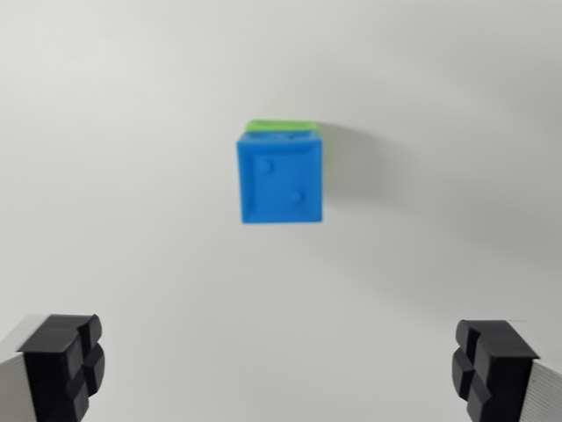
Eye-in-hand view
### What distance separates the point at (3, 331) from the camera? A rough figure will do.
429mm

### How far does the camera sit from the point at (436, 242)? A rough figure will do.
402mm

### Please report the distance between the lens and the point at (126, 275). A rough figure will do.
411mm

### How far into the scene is the point at (233, 134), counting from the camera? A rough figure will do.
376mm

### depth from camera for the point at (259, 39)
A rough figure will do.
355mm

### Would you say the point at (113, 315) sits under 300mm away from the camera? True or false?
false

### Estimate, in the real 3D scene, the distance from the point at (434, 76) to the point at (436, 242). A rough figure will do.
144mm

